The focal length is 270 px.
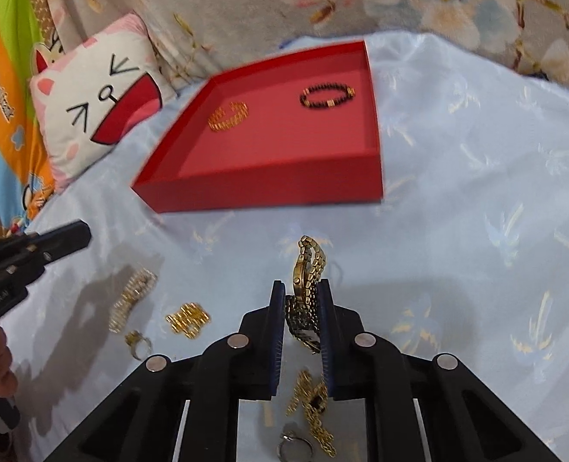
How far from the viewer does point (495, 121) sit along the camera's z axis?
0.190 metres

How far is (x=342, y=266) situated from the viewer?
0.178 m

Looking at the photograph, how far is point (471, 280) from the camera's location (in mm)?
141

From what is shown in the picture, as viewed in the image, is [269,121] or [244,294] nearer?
[244,294]

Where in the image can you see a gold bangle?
(229, 115)

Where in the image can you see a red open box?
(265,193)

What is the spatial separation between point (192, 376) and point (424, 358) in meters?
0.122

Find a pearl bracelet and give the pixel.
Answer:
(131, 301)

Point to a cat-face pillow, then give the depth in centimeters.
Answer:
(97, 102), 42.1 centimeters

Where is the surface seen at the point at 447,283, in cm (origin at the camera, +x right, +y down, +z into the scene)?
(10.4, 3.4, 14.6)

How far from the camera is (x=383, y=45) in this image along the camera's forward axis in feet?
0.939

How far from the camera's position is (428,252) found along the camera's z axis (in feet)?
0.532

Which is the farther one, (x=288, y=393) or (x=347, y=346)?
(x=288, y=393)

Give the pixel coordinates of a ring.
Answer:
(295, 452)

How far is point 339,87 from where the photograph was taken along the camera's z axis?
0.299m

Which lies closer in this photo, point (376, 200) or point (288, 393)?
point (288, 393)

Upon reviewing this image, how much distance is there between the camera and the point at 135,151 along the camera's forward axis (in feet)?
1.382

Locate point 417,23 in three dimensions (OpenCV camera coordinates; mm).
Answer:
(178, -286, 251)

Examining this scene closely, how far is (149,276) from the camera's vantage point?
0.732ft

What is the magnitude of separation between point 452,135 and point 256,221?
205 mm

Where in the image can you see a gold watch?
(308, 275)

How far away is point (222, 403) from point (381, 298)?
0.421 ft

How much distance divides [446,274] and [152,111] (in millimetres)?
598
